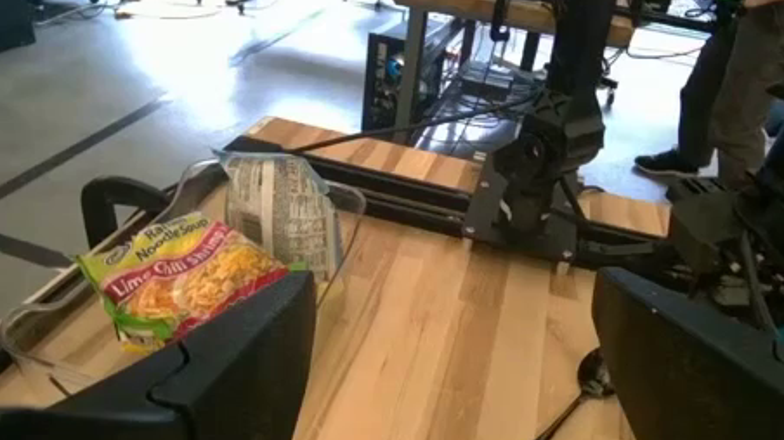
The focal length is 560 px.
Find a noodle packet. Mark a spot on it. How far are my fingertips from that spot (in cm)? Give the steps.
Where the fingertips would meet: pixel (464, 296), depth ~ 11.0 cm
Noodle packet: pixel (172, 278), depth ~ 40.5 cm
Forward = object depth - fingertip depth = 40.5 - 11.0 = 29.5 cm
Right of the fingertips ~ -18.4 cm
Down from the fingertips ~ 3.9 cm
Total distance = sqrt(forward**2 + right**2 + down**2) = sqrt(29.5**2 + (-18.4)**2 + 3.9**2) = 35.0 cm
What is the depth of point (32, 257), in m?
1.783
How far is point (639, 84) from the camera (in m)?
3.711
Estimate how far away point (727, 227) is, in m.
0.427
